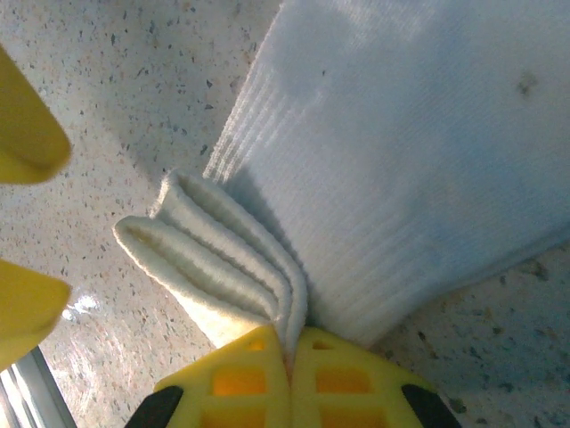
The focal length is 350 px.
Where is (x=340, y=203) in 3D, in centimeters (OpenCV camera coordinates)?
(1.3, -0.3, 8.1)

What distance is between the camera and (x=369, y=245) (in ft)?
0.254

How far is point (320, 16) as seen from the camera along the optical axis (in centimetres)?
8.3

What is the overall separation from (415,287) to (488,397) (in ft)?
0.100

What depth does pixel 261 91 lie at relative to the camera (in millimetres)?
92

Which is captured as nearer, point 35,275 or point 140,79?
point 35,275

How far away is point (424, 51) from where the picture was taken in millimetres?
72

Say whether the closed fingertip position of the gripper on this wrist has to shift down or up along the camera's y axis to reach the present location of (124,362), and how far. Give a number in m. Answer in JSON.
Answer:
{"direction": "down", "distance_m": 0.034}

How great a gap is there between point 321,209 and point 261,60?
0.044m

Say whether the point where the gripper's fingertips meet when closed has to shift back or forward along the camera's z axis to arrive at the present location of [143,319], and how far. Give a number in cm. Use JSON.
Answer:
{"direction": "forward", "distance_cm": 5.7}

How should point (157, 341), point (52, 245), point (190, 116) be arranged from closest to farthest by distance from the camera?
point (190, 116) < point (157, 341) < point (52, 245)

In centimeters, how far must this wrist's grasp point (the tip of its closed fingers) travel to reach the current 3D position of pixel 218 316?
2.1

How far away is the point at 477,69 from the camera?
6.8 centimetres

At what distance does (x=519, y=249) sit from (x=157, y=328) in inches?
5.22

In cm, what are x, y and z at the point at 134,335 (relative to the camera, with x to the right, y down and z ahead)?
(-6.8, 5.3, 15.5)

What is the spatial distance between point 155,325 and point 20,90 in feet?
0.353

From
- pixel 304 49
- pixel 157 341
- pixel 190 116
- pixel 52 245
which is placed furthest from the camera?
pixel 52 245

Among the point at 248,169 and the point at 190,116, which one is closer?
the point at 248,169

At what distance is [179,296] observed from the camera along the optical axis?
96mm

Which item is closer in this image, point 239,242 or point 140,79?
point 239,242

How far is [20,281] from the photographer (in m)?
0.083

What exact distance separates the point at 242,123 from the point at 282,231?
32 mm

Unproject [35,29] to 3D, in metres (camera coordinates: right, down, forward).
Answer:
(-0.135, -0.101, 0.186)

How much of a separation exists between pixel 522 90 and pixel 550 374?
57 mm

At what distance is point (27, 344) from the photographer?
7.4 centimetres

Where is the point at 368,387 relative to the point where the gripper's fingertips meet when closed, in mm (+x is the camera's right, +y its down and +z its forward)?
(14, -2, -26)

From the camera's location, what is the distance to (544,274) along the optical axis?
69 mm
